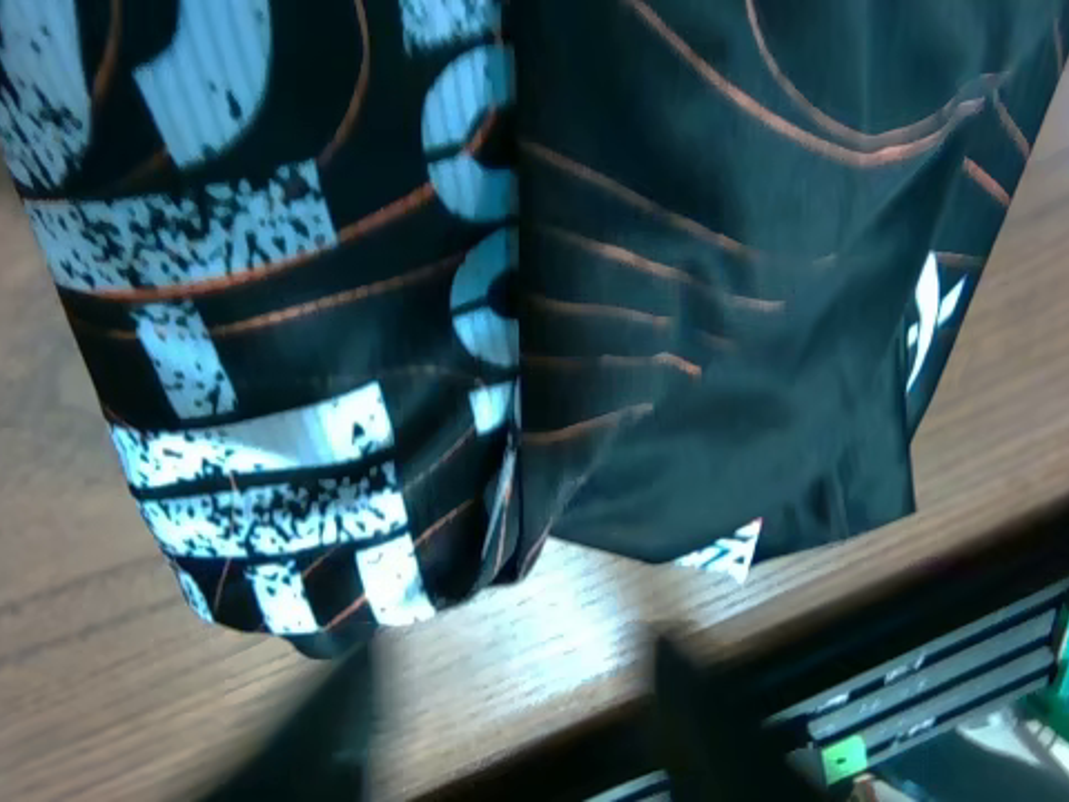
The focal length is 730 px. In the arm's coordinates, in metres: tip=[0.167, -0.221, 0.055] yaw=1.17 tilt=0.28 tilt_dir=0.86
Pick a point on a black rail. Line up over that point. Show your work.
Black rail: pixel (1001, 669)
Going straight down, the gripper lands at: (463, 518)
Offset right in the image ≈ 0.178 m
Offset up in the image ≈ -0.116 m
Image right, in the arm's axes = (cos(yaw), sin(yaw)) = (cos(1.17), sin(1.17)) = (0.390, 0.921)
Image up, in the arm's axes = (-sin(yaw), cos(yaw)) = (-0.921, 0.390)
Move = offset right × image right + offset up × image up = 0.178 × (0.390, 0.921) + (-0.116) × (-0.921, 0.390) = (0.176, 0.119) m
Goal = tip + move = (0.167, -0.221) + (0.176, 0.119) = (0.343, -0.102) m
Distance to move = √(0.176² + 0.119²) = 0.212 m
Lined up already (within 0.02 m)? 0.212 ≥ 0.02, so no
